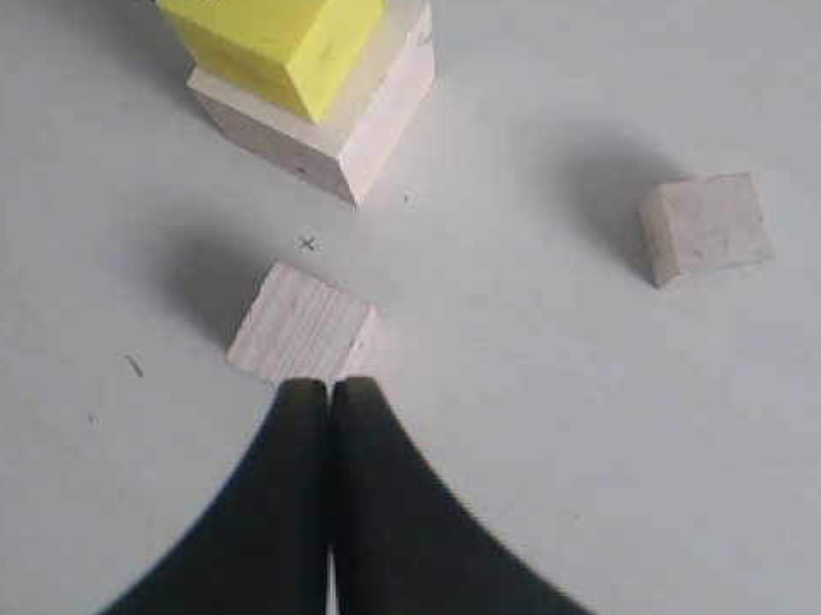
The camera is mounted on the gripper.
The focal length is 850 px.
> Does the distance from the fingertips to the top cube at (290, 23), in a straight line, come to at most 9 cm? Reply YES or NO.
NO
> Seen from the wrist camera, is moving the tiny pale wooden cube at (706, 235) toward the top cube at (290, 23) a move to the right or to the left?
Left
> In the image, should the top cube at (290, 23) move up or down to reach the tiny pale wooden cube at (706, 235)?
Down
